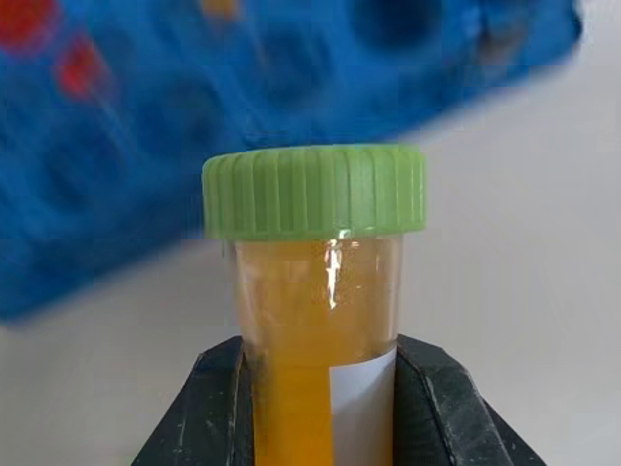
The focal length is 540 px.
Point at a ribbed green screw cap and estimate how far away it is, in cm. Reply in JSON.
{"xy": [309, 192], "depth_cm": 7.1}
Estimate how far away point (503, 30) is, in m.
0.160
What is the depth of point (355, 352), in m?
0.079
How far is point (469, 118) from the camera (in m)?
0.193
